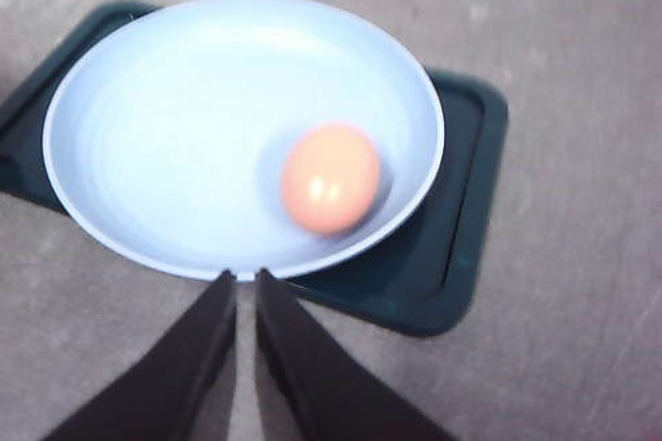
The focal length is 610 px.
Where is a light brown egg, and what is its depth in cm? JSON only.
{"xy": [331, 175], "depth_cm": 26.4}
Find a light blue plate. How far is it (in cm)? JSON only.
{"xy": [172, 125], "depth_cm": 33.5}
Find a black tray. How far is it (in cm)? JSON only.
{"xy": [409, 284], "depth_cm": 26.9}
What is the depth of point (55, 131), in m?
0.31
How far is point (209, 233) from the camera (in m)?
0.29
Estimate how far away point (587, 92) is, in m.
0.35
